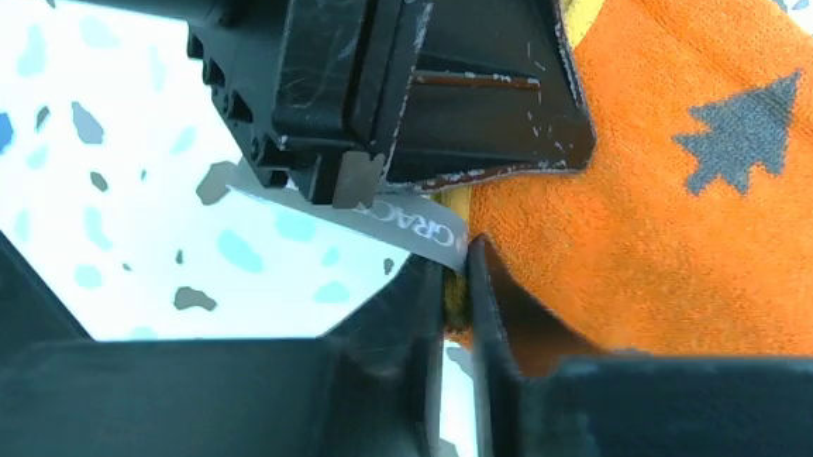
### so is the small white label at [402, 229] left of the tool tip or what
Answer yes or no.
Yes.

